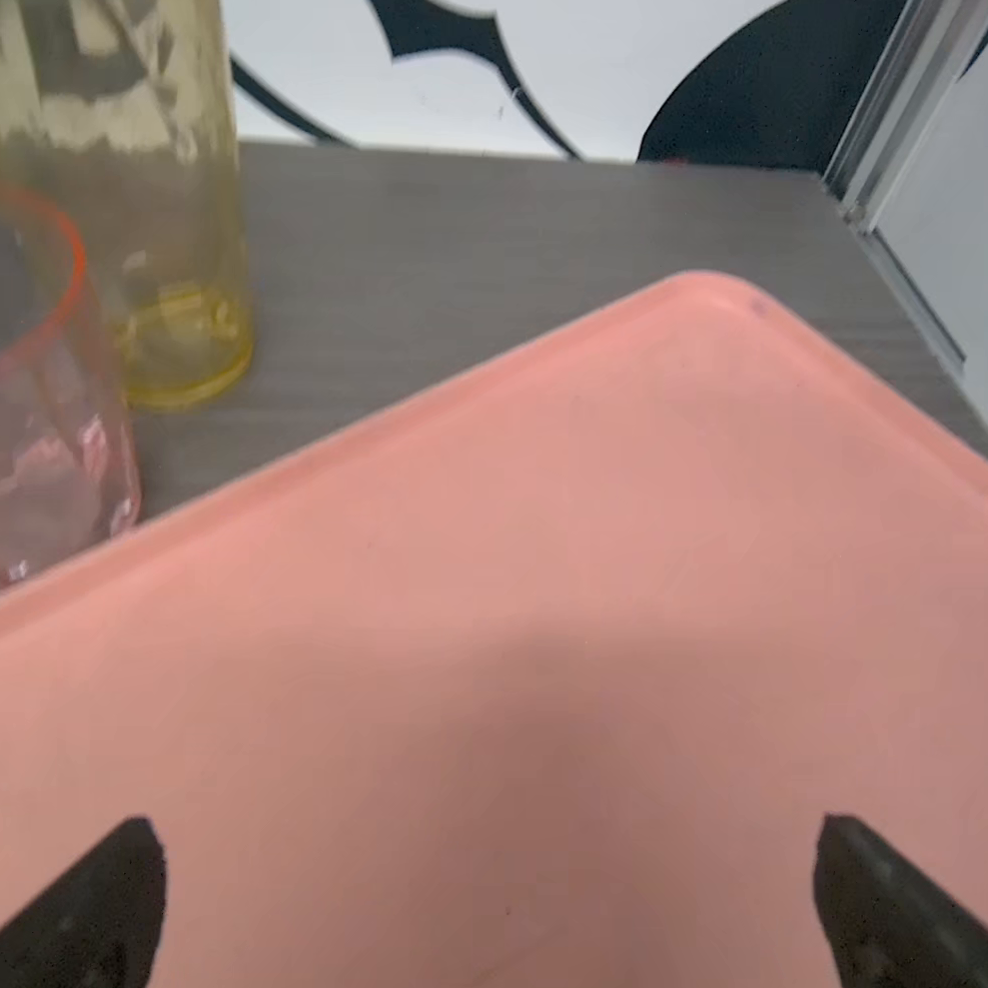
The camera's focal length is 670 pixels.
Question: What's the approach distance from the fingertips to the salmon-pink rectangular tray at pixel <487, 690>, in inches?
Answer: About 3.8 in along the axis.

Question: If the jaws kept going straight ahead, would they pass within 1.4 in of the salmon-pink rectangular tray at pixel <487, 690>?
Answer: no

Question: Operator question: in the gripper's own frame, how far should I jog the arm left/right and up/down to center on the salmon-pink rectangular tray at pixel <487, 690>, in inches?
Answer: It's 0.1 in left and 2.6 in down.

